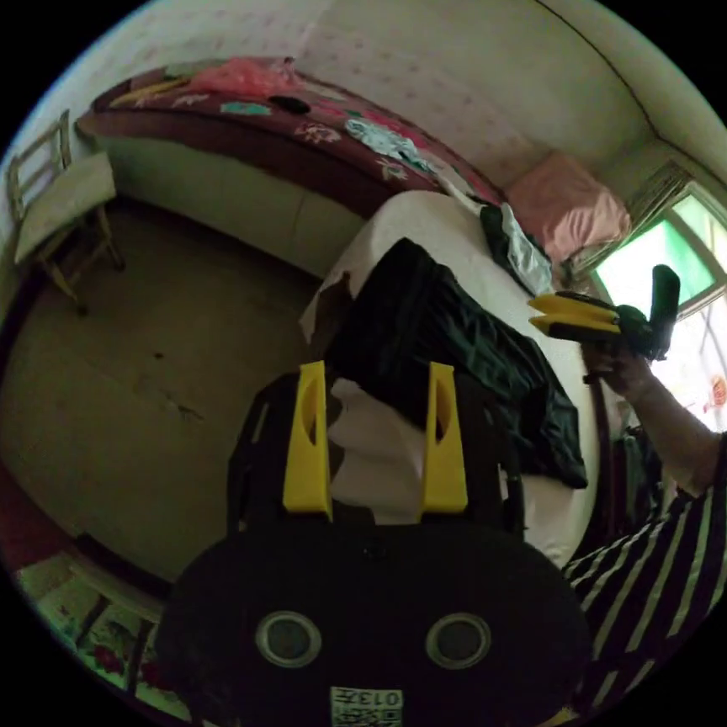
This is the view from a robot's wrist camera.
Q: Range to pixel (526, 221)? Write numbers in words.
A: One hundred seventy-six centimetres
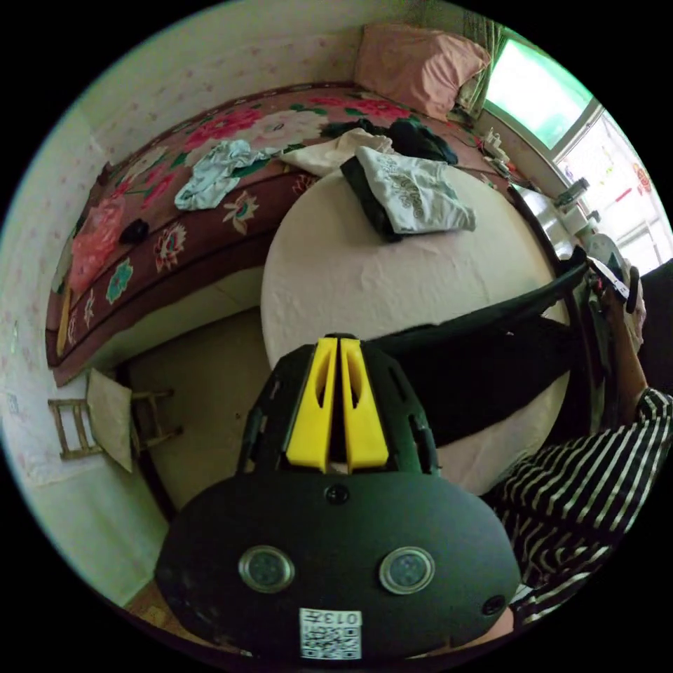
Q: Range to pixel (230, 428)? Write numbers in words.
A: One hundred twenty-one centimetres
